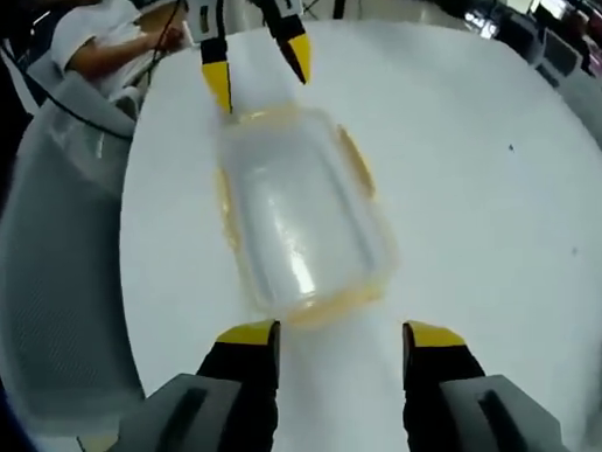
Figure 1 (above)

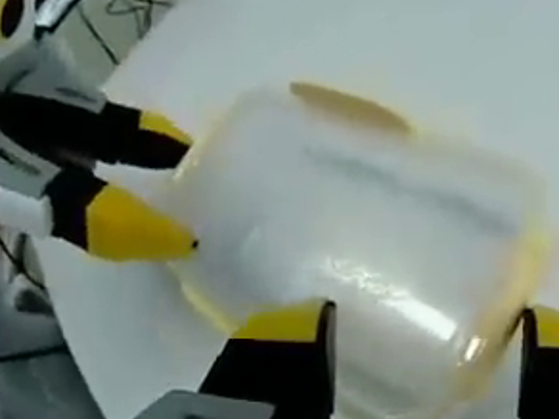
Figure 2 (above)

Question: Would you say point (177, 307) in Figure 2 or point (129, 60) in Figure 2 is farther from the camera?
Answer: Point (129, 60) in Figure 2.

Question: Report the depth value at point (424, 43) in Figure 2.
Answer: 10.3 inches.

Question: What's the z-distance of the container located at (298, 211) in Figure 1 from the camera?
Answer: 9.8 inches.

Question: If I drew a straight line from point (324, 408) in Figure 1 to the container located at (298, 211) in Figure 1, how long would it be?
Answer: 7.5 inches.

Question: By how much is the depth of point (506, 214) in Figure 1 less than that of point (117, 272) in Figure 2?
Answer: 4.1 inches.

